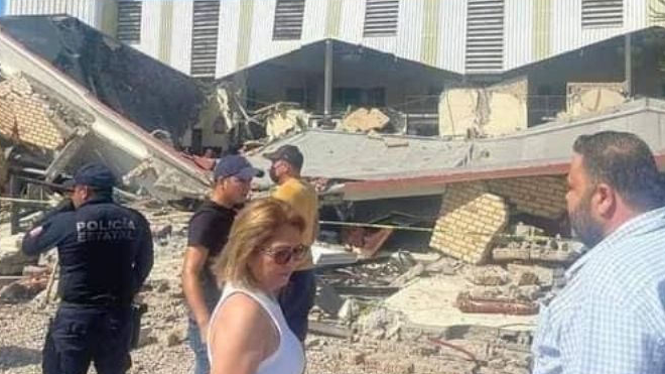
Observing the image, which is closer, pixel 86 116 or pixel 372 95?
pixel 86 116

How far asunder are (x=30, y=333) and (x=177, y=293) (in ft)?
5.96

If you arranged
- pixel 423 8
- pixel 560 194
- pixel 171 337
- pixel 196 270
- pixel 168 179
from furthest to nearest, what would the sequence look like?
pixel 423 8 > pixel 168 179 > pixel 560 194 > pixel 171 337 > pixel 196 270

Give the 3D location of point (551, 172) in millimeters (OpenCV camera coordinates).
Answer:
(2758, -178, 11480)

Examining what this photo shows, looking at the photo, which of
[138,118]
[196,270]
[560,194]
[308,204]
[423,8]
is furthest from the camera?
[423,8]

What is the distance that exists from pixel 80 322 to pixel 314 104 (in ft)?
87.6

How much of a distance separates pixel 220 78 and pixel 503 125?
9129 millimetres

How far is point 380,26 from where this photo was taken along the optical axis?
27.7 m

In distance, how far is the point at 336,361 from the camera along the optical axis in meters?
7.43

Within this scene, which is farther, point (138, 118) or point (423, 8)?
point (423, 8)

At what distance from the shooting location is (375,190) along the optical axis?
12.2 m

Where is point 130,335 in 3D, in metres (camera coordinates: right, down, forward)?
(-1.00, 0.74, 4.59)

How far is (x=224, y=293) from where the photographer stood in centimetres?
270

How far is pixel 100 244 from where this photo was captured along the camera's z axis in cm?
449

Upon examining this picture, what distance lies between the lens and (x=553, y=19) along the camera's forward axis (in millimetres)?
26328

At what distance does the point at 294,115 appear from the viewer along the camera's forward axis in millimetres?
25068

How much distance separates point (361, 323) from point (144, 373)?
2271 mm

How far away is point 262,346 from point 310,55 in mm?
26632

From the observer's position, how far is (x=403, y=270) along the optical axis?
11.1 m

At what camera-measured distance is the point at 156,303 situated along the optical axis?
9.22 meters

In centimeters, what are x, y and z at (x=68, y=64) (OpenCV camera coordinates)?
(-571, -266, 1994)

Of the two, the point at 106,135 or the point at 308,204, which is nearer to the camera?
the point at 308,204

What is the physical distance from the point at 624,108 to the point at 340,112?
13920 mm
